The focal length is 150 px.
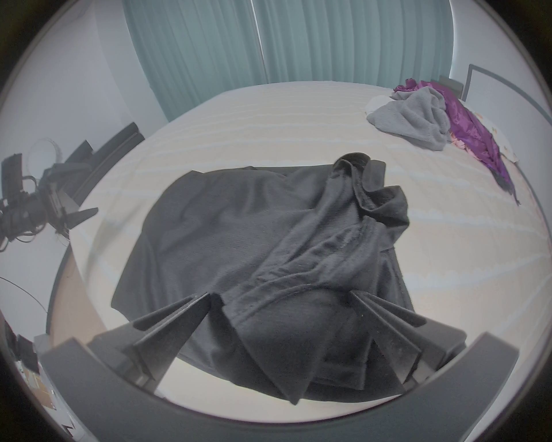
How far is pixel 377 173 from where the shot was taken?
0.139 metres

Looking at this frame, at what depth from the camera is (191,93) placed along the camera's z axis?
4.267 ft

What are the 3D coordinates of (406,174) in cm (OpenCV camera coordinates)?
(18.8, -6.7, 16.5)

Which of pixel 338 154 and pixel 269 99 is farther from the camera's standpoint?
pixel 269 99

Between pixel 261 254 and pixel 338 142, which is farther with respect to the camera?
pixel 338 142

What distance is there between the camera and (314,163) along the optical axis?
0.201 m

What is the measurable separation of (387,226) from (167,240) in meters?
0.219

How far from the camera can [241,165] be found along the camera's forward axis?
0.224 m

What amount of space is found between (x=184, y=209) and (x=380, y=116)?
40.4cm

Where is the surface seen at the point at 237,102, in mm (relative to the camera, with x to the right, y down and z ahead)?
(-177, -551, 563)

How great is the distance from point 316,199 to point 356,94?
688 millimetres

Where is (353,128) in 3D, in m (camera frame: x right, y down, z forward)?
(0.160, -0.192, 0.255)

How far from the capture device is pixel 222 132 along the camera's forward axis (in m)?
0.330

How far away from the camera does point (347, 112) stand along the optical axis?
0.312 metres

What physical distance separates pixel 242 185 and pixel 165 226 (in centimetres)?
10.5

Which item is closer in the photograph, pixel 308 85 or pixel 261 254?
pixel 261 254

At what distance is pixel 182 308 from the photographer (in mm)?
64

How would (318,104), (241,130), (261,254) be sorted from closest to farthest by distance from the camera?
1. (261,254)
2. (241,130)
3. (318,104)

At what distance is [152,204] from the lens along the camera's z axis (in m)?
0.213

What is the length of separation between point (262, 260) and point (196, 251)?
67 mm

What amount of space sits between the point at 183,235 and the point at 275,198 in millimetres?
103

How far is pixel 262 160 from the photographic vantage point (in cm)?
22.3

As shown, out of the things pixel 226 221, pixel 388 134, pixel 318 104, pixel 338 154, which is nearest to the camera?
pixel 226 221
